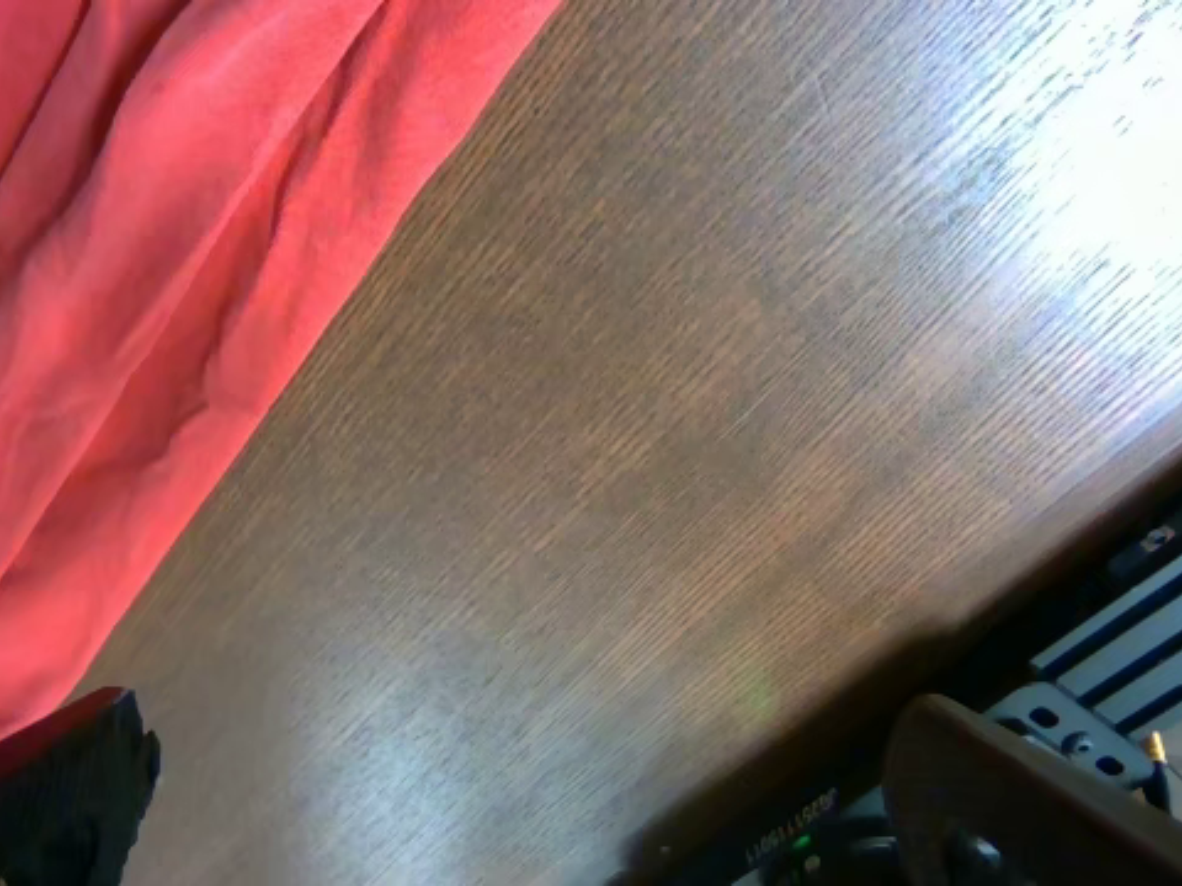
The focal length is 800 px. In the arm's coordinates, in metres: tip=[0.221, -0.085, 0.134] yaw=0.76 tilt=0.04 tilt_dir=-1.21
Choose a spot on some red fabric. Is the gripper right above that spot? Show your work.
Red fabric: at (72, 195)
Going straight down, the gripper lands at: (529, 332)
Gap right in the picture ≈ -0.111 m
Gap up in the picture ≈ 0.040 m
Picture right, in the arm's axes = (cos(yaw), sin(yaw)) = (cos(0.76), sin(0.76)) = (0.725, 0.689)
Picture up, in the arm's axes = (-sin(yaw), cos(yaw)) = (-0.689, 0.725)
Move = gap right × picture right + gap up × picture up = -0.111 × (0.725, 0.689) + 0.040 × (-0.689, 0.725) = (-0.108, -0.047) m
New position = tip + move = (0.221, -0.085) + (-0.108, -0.047) = (0.113, -0.132) m
Length of the move = √((-0.108)² + (-0.047)²) = 0.118 m
Lined up (within 0.02 m)? 0.118 ≥ 0.02, so no
